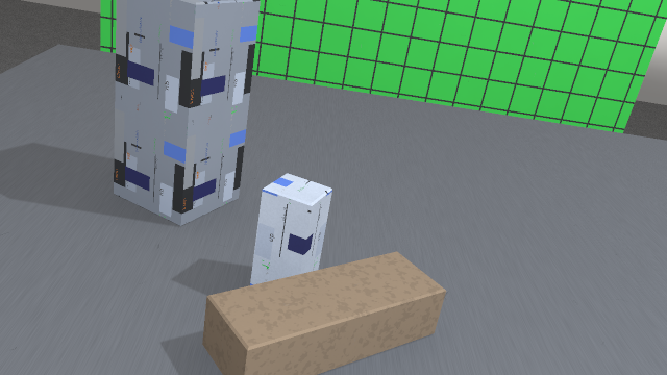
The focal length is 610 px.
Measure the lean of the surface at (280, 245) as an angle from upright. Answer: roughly 0°
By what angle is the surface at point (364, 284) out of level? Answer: roughly 0°
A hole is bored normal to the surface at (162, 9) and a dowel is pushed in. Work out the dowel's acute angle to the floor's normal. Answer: roughly 90°
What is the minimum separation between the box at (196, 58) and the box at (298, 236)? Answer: roughly 5.7 centimeters
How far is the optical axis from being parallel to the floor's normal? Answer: roughly 66°
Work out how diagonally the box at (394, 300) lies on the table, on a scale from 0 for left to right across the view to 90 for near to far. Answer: roughly 35°
